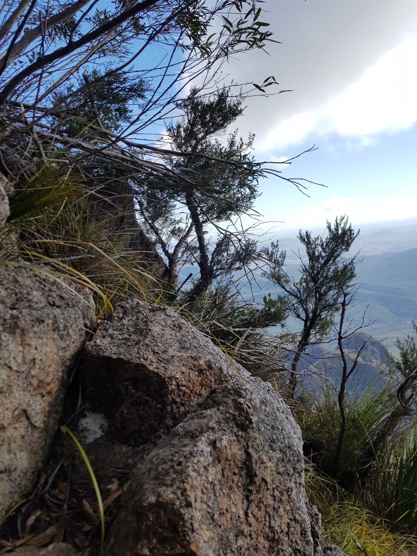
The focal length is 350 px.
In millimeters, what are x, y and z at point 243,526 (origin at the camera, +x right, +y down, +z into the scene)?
(103, 725, 1020)

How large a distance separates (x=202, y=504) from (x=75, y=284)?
0.96 metres

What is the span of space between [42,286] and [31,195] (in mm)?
498

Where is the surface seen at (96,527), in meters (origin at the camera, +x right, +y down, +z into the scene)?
(-0.32, 0.71, 0.99)

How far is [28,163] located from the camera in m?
2.01

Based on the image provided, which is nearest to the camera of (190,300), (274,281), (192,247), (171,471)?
(171,471)

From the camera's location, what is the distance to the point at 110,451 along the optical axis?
1.18 meters

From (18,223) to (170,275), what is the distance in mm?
2913

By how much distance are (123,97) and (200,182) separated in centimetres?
106

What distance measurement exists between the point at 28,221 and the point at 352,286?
5514 millimetres

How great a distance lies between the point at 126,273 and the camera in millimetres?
1821

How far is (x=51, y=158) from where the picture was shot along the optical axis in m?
2.12

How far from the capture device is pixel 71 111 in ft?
8.50

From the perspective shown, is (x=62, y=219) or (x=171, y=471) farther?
(x=62, y=219)

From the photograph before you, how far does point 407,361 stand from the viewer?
16.5ft

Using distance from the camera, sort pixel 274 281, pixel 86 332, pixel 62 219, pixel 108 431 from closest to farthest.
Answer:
1. pixel 108 431
2. pixel 86 332
3. pixel 62 219
4. pixel 274 281

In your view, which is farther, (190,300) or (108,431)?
(190,300)

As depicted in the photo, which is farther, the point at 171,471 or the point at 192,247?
the point at 192,247

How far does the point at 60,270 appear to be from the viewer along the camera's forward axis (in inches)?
64.9

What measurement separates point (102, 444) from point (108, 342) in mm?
365

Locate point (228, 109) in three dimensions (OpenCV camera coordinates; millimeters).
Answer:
(266, -2262, 4707)

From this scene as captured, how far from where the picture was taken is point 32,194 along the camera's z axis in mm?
1542

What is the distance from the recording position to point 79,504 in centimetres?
106
